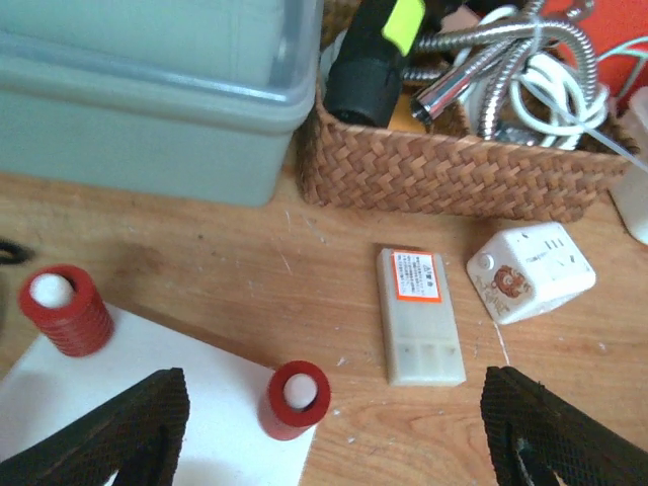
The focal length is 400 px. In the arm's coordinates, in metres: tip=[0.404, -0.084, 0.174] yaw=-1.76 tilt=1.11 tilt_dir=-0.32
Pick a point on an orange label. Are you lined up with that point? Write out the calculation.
Orange label: pixel (415, 275)
Spot straight below the gripper: (270, 468)
Gap right in the picture ≈ 0.093 m
Gap up in the picture ≈ 0.126 m
Picture right, in the arm's axes = (cos(yaw), sin(yaw)) = (cos(-1.76), sin(-1.76)) = (-0.188, -0.982)
Picture up, in the arm's axes = (-sin(yaw), cos(yaw)) = (0.982, -0.188)
Move = gap right × picture right + gap up × picture up = 0.093 × (-0.188, -0.982) + 0.126 × (0.982, -0.188) = (0.106, -0.115) m
Goal = tip + move = (0.404, -0.084) + (0.106, -0.115) = (0.510, -0.199) m
Length of the move = √(0.106² + (-0.115)²) = 0.156 m
Lined up (within 0.02 m)? 0.156 ≥ 0.02, so no
